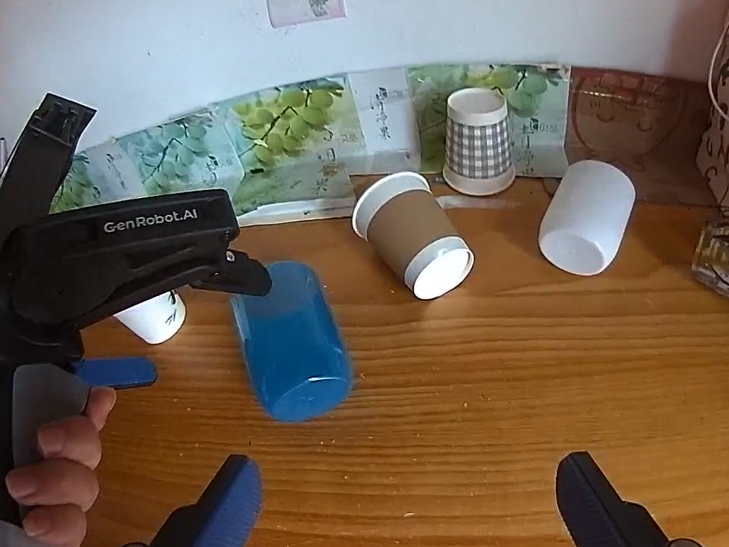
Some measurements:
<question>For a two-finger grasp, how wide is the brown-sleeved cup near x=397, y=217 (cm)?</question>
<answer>5.9 cm</answer>
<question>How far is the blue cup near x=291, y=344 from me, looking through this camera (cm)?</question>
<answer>28.0 cm</answer>
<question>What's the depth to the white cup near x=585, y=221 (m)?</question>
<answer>0.311 m</answer>
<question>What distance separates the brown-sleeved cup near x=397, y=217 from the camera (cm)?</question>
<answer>32.7 cm</answer>
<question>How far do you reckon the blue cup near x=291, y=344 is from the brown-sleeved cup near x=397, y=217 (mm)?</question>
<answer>122 mm</answer>
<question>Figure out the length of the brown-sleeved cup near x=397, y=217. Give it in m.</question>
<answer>0.101 m</answer>
